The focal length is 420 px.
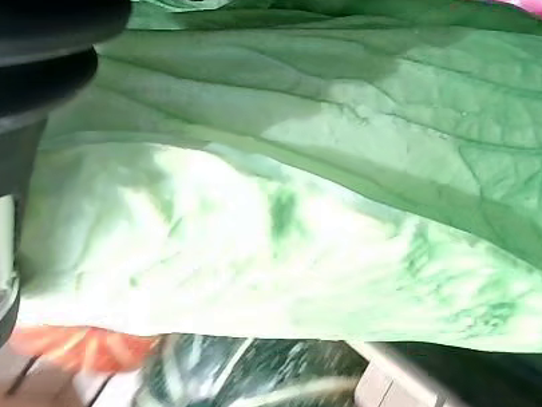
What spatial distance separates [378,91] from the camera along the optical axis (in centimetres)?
9.6

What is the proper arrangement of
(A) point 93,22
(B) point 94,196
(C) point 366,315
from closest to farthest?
1. (A) point 93,22
2. (B) point 94,196
3. (C) point 366,315

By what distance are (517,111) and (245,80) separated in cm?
6.4

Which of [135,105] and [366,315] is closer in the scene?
[135,105]

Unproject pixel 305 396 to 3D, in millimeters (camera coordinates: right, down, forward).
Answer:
(26, 149, 342)

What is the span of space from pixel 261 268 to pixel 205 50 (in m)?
0.051

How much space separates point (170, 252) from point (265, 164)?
27 millimetres

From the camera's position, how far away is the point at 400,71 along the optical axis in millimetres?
98

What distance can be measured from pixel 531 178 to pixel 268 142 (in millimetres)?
63

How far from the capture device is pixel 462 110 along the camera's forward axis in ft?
0.326

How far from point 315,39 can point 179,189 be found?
0.156ft

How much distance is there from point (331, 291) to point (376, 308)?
1.6cm

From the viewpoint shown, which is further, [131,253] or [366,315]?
[366,315]

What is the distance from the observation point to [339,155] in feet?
0.303

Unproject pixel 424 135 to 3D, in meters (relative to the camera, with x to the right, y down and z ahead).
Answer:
(0.034, -0.015, 0.097)

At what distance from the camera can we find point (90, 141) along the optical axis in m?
0.084

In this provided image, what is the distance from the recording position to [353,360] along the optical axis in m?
0.353

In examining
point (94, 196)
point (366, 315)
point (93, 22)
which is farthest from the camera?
point (366, 315)

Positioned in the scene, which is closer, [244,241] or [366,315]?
[244,241]

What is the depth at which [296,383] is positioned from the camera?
0.349m

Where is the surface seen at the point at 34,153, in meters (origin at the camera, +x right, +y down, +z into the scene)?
(-0.036, -0.008, 0.063)

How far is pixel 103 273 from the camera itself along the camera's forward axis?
90 millimetres

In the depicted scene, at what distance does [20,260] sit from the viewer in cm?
8.4
